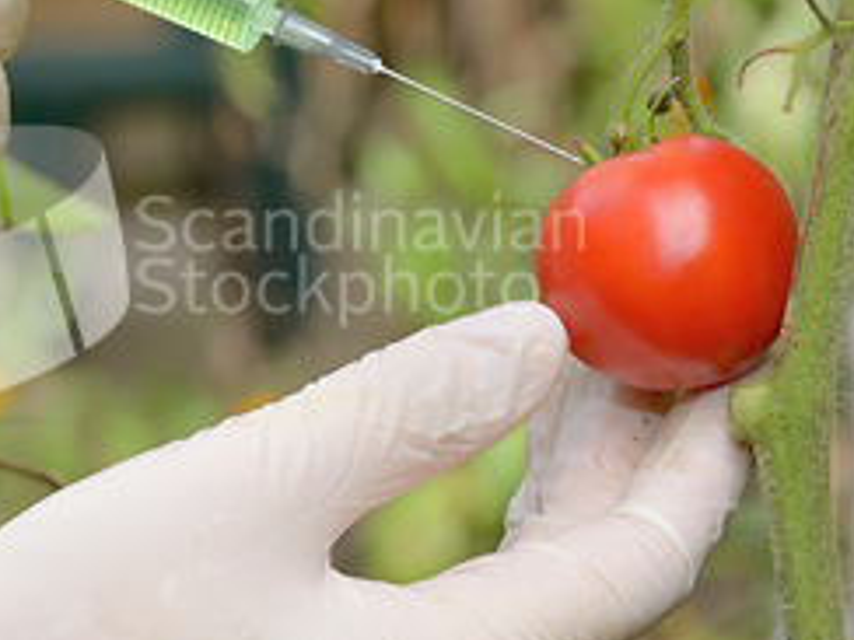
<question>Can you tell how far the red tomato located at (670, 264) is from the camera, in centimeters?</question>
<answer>35.7</answer>
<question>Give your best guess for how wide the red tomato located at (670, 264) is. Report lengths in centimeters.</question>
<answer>4.4</answer>
